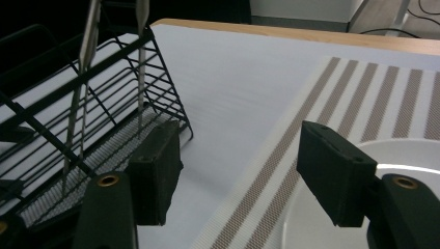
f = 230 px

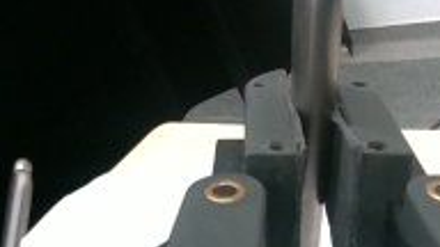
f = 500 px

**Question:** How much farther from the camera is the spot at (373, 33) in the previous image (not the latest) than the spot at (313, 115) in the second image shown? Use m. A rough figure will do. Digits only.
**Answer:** 1.40

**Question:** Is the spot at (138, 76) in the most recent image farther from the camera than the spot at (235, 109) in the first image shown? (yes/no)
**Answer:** yes

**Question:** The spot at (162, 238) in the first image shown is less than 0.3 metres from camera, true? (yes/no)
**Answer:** yes

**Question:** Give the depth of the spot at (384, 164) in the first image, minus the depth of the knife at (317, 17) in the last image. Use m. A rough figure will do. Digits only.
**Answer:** 0.10

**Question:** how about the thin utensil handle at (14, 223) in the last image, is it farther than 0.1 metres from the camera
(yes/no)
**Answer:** yes

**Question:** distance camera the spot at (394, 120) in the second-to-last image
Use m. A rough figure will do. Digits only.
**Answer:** 0.23

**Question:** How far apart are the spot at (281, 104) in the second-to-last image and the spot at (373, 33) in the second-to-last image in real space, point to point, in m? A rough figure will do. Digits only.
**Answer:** 1.66

